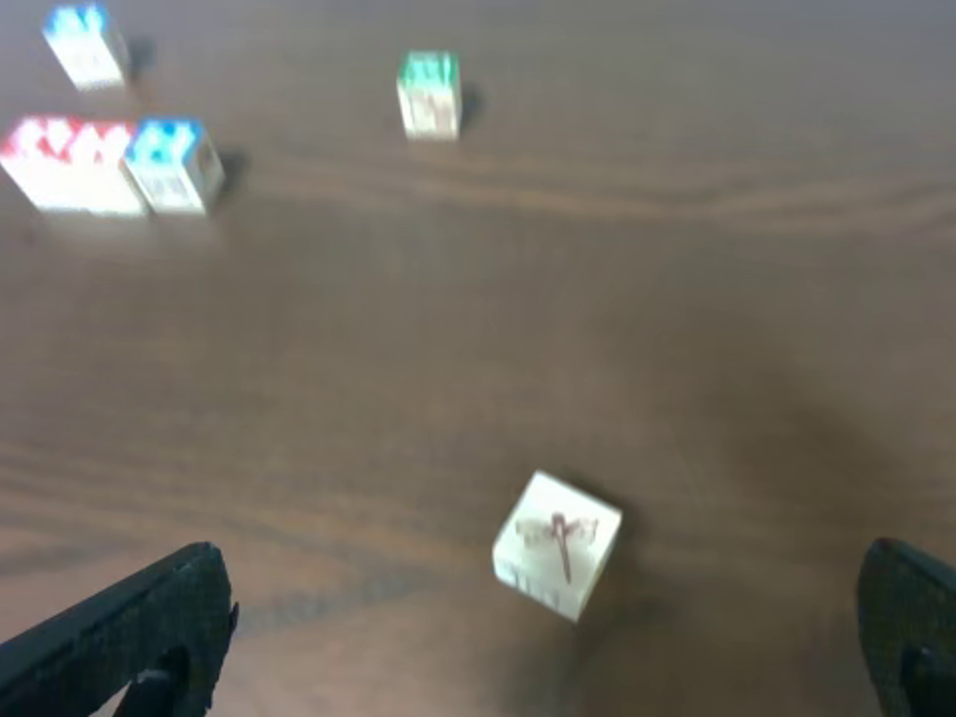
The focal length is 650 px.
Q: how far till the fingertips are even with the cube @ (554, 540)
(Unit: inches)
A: Around 3.3 inches to go.
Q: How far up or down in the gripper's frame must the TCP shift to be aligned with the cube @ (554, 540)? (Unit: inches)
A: The gripper should go 2.4 inches down.
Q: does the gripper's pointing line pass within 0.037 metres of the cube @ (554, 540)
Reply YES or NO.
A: NO
